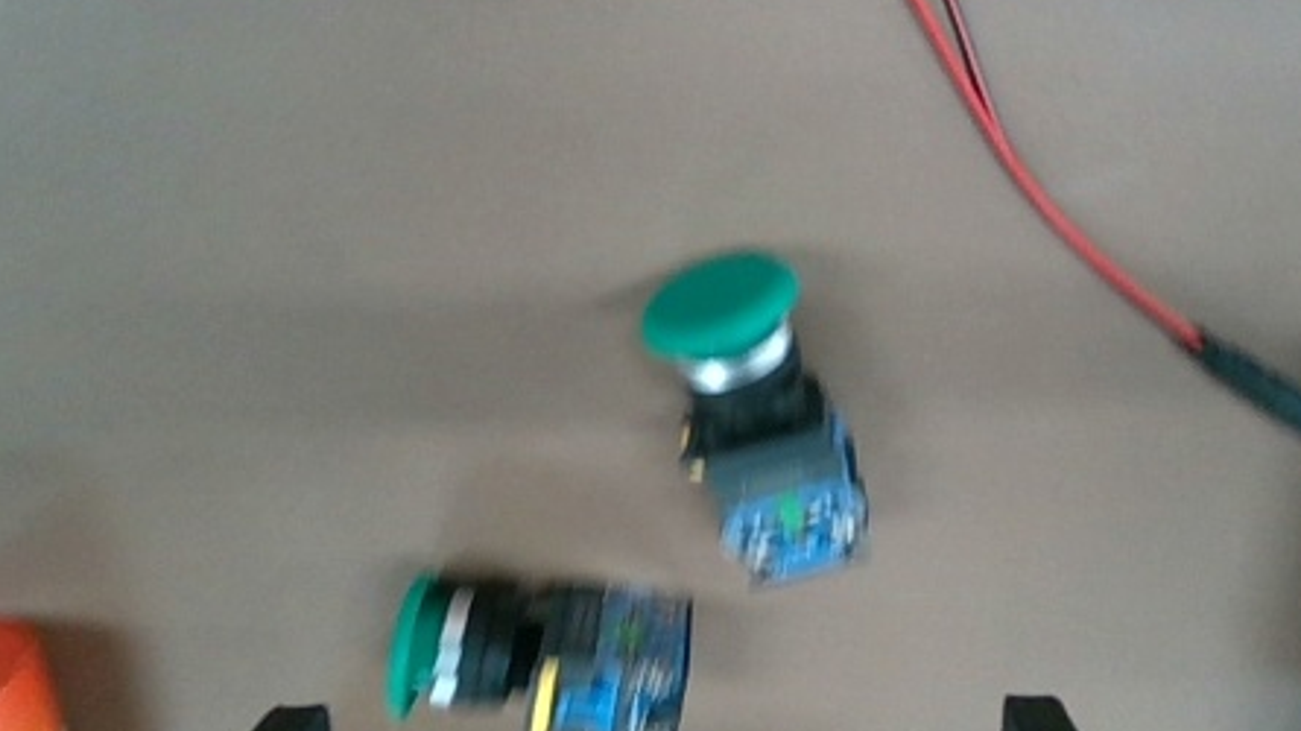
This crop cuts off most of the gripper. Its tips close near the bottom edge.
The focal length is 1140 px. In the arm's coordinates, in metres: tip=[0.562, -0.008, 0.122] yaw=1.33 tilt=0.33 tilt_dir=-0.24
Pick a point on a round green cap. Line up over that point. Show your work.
Round green cap: pixel (720, 305)
Spot straight below the gripper: (699, 377)
Error right in the picture ≈ 0.006 m
Error up in the picture ≈ 0.015 m
Picture right, in the arm's axes = (cos(yaw), sin(yaw)) = (cos(1.33), sin(1.33)) = (0.238, 0.971)
Picture up, in the arm's axes = (-sin(yaw), cos(yaw)) = (-0.971, 0.238)
Move = error right × picture right + error up × picture up = 0.006 × (0.238, 0.971) + 0.015 × (-0.971, 0.238) = (-0.013, 0.009) m
New position = tip + move = (0.562, -0.008) + (-0.013, 0.009) = (0.549, 0.001) m
Length of the move = √((-0.013)² + 0.009²) = 0.016 m
Already lined up (within 0.02 m)? 0.016 < 0.02, so yes
